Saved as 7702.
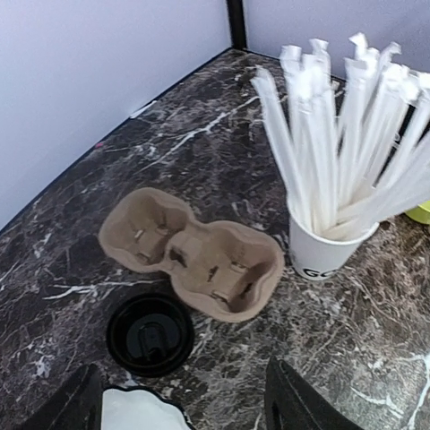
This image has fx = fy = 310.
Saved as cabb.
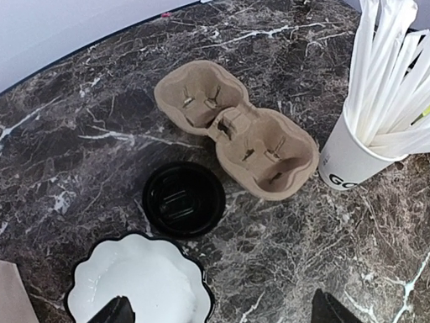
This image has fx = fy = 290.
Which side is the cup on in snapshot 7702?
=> right
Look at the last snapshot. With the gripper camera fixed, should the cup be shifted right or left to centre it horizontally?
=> left
